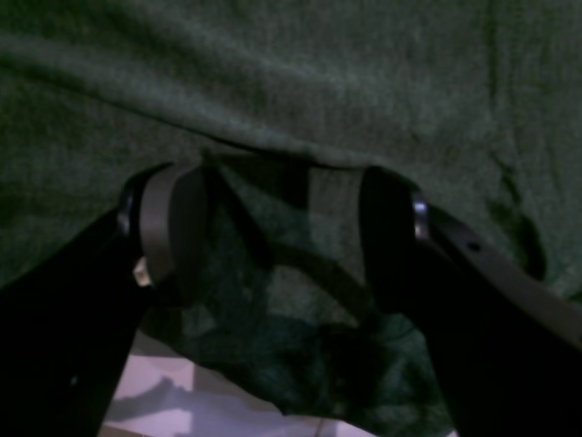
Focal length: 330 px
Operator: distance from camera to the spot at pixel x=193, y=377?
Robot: 0.150 metres
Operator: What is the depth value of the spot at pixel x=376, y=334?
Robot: 0.129 metres
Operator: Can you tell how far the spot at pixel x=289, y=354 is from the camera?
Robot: 0.130 metres
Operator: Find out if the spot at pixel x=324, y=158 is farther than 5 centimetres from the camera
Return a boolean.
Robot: true
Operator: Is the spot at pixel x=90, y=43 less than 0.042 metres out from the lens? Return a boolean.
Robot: false
